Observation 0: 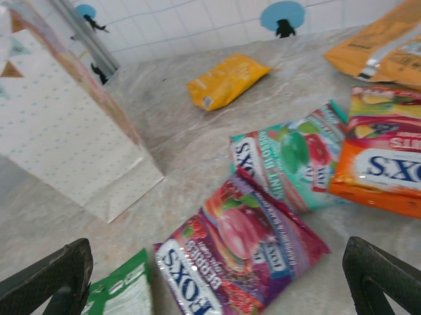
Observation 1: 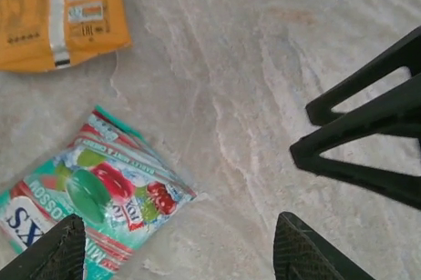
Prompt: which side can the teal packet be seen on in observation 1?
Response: left

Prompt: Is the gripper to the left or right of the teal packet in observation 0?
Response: left

